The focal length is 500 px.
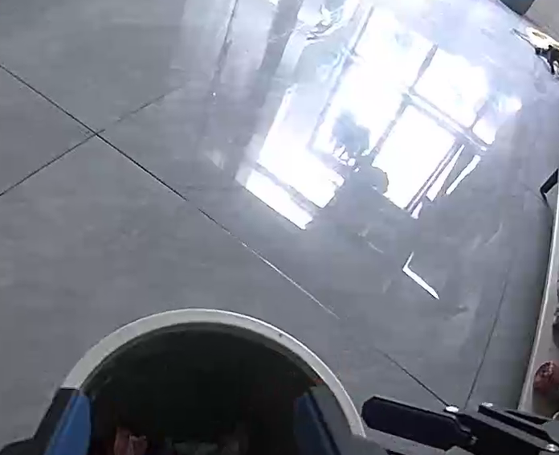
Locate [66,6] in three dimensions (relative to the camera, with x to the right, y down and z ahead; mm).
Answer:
(-526, -588, 1106)

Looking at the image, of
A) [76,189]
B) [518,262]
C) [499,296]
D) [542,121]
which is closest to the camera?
[76,189]

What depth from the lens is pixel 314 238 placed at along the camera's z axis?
0.864 m

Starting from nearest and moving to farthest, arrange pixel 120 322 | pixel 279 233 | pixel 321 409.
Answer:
pixel 321 409
pixel 120 322
pixel 279 233

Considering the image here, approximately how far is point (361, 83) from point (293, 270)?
0.701m

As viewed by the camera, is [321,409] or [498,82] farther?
[498,82]

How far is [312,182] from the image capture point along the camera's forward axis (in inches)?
37.73

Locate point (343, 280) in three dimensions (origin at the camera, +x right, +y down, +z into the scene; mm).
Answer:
(109, 87, 828)

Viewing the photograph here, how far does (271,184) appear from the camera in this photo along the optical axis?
2.989ft

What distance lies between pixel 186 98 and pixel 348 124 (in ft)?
1.257

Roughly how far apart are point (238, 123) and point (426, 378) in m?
0.607

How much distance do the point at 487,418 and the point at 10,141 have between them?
2.735 feet

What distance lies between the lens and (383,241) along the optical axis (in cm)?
92.5

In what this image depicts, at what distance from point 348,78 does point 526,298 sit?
0.717 metres

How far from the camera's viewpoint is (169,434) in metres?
0.464

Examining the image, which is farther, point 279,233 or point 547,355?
point 279,233

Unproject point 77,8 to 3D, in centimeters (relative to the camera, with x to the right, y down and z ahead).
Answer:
(-49.5, -58.0, 111.2)

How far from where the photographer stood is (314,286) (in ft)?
2.616

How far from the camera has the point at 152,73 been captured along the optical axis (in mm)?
1017

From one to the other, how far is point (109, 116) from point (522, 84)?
1.754 metres

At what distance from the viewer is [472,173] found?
122.2 cm

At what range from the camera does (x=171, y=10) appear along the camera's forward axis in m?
1.234

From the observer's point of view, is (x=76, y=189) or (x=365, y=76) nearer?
(x=76, y=189)
